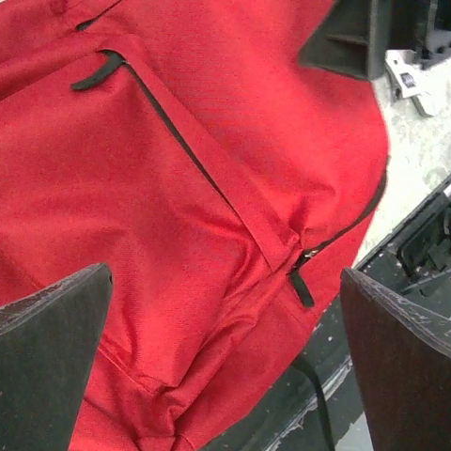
**Looking at the image, is the bag at pixel x=116, y=132 situated on the gripper's left or right?
(a) left
(b) right**
a

**How far must I push the gripper forward so the fingertips line up with the black zipper at pixel x=301, y=287?
(a) 11.5 centimeters
(b) 19.9 centimeters
(c) 3.8 centimeters
(d) 6.6 centimeters**
a

**How far is the black zipper at pixel x=301, y=287 displaced sideways from the gripper fingers?
(a) right: 6.1 centimeters
(b) left: 6.1 centimeters**
a

